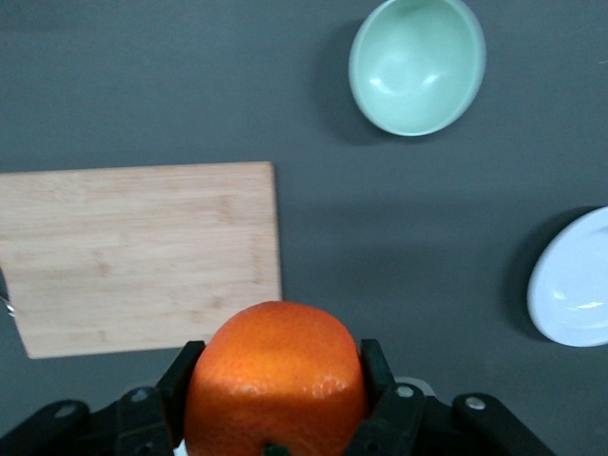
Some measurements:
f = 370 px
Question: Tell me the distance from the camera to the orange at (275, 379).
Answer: 11.0 cm.

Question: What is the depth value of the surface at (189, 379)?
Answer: 13.2 cm.

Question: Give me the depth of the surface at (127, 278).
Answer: 45.3 cm.

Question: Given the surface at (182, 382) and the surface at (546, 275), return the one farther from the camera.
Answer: The surface at (546, 275).

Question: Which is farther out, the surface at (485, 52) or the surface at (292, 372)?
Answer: The surface at (485, 52).

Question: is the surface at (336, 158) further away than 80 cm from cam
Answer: No.

